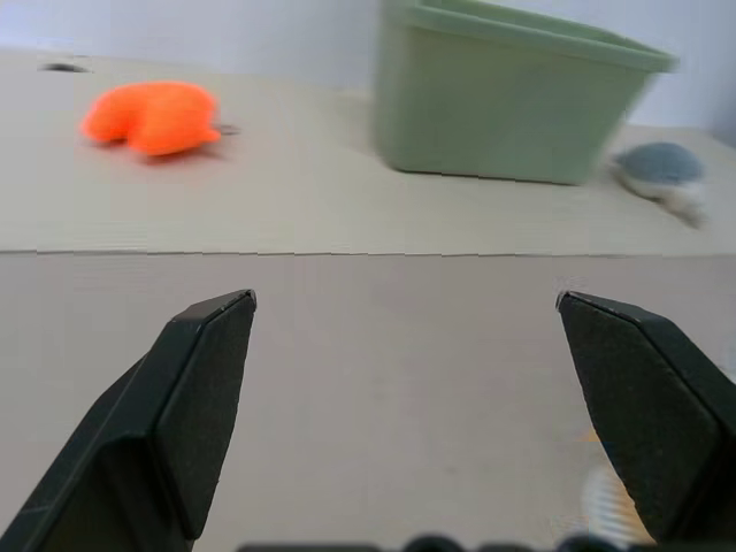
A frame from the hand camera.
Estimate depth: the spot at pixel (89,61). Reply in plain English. I'd say 55.7 centimetres.
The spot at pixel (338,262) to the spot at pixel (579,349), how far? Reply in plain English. Roughly 23.3 centimetres.
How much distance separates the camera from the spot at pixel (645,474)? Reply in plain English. The depth is 7.1 centimetres.
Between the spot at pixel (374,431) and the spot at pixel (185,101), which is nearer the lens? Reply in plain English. Pretty sure it's the spot at pixel (374,431).
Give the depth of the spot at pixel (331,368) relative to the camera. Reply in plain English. About 23.8 centimetres from the camera.
